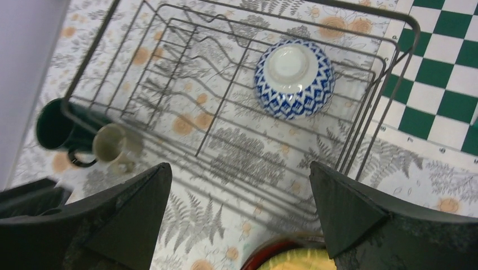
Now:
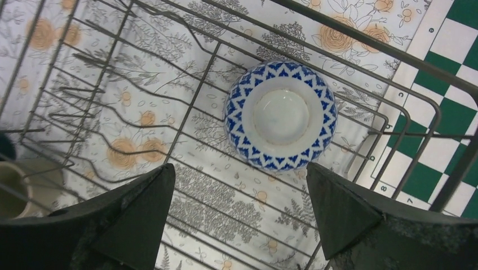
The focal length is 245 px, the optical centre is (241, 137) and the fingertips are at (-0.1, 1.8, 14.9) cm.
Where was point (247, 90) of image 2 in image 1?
[266, 55]
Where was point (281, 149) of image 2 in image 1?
[290, 85]
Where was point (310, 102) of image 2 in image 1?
[305, 51]
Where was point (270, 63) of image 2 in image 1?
[282, 40]
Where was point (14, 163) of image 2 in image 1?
[119, 126]
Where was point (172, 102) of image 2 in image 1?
[219, 85]
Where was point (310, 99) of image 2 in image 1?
[306, 52]
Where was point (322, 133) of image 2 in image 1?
[318, 74]
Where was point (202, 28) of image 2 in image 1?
[240, 34]
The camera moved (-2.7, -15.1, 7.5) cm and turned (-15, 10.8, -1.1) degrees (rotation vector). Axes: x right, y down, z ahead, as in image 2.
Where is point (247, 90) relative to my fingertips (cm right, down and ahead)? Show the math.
Same point in image 1: (266, 55)
Lens distortion: small
With the camera's turn undone = (266, 55) rotated by (15, -10.8, 1.1) degrees = (222, -25)
Shift in y = -25 - 90 = -115 px
Pixels from centre = -25 - 137 = -162 px
Depth = (focal length × move down - pixels from centre × move ahead) / shift = (245 × (-15.1) - (-162) × 7.5) / (-115) = (-3699.5 - (-1215)) / (-115) = -2484.5 / (-115) = 21.6 cm
Right of the camera = (x - centre x) × depth / focal length = (247 - 241) × 21.6 / 245 = 0.5 cm
Down from the camera = (y - centre y) × depth / focal length = (90 - 137) × 21.6 / 245 = -4.1 cm
From the fingertips = (right, down, depth) - fingertips = (0.5, -4.1, 21.6) - (-0.1, 1.8, 14.9) = (0.6, -5.9, 6.7) cm
Between the fingers? no
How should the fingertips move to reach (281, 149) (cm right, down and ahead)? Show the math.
Same point in image 1: (290, 85)
Lens distortion: small
With the camera's turn undone = (290, 85) rotated by (15, -10.8, 1.1) degrees = (247, 15)
Shift in y = 15 - 149 = -134 px
Pixels from centre = 15 - 137 = -122 px
Depth = (focal length × move down - pixels from centre × move ahead) / shift = (245 × (-15.1) - (-122) × 7.5) / (-134) = (-3699.5 - (-915)) / (-134) = -2784.5 / (-134) = 20.8 cm
Right of the camera = (x - centre x) × depth / focal length = (281 - 241) × 20.8 / 245 = 3.4 cm
Down from the camera = (y - centre y) × depth / focal length = (149 - 137) × 20.8 / 245 = 1.0 cm
From the fingertips = (right, down, depth) - fingertips = (3.4, 1.0, 20.8) - (-0.1, 1.8, 14.9) = (3.5, -0.8, 5.9) cm
Between the fingers? no
